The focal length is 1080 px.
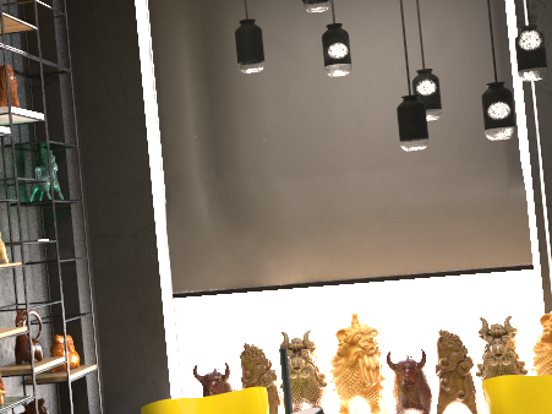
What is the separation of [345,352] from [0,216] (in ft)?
6.67

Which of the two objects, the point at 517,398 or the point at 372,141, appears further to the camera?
the point at 372,141

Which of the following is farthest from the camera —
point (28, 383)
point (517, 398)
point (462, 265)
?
point (462, 265)

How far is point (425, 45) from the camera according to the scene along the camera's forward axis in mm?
6488

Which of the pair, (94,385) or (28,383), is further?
(94,385)

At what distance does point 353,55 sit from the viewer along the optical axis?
655 centimetres

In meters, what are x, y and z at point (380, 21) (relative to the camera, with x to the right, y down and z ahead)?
(0.62, -1.11, 6.53)

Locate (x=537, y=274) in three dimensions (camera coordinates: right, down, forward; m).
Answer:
(1.57, 0.41, 6.60)

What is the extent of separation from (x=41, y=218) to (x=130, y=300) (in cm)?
77

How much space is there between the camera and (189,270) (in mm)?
6705

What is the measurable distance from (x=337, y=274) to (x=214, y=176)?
96 cm

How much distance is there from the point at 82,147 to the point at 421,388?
2.61 meters

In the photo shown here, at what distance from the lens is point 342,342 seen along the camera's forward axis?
5.86 m

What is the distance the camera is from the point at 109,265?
22.3 feet

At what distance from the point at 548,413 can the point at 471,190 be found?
170 cm

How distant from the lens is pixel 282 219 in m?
6.59

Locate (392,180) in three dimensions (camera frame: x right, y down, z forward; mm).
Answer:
(692, -157, 6512)

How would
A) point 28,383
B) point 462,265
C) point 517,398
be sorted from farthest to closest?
point 462,265
point 28,383
point 517,398

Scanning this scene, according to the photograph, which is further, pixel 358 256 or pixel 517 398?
pixel 358 256

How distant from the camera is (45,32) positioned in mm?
6548

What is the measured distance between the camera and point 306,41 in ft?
21.6

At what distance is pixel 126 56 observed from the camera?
6.77m

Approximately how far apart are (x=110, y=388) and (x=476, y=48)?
10.0ft
